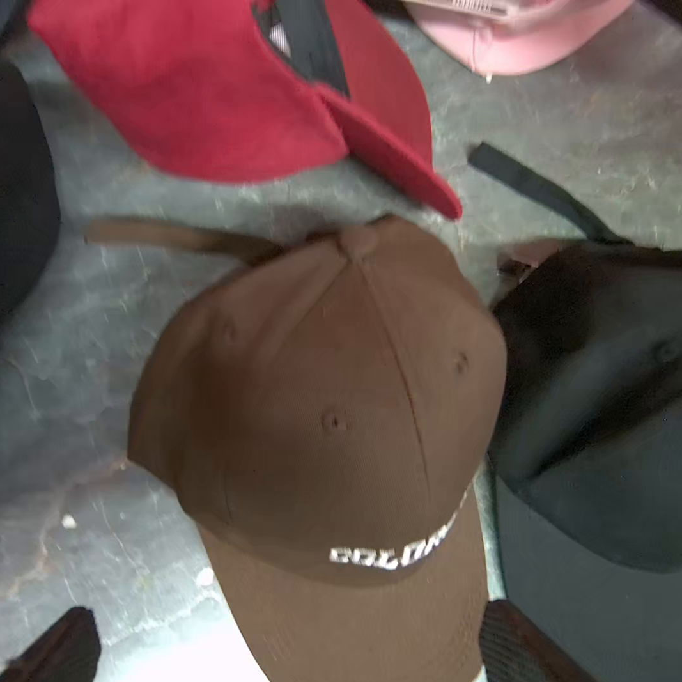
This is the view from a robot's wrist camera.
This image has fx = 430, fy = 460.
Straight-line range from the fingertips to the brown cap at (330, 410): 7.4 centimetres.
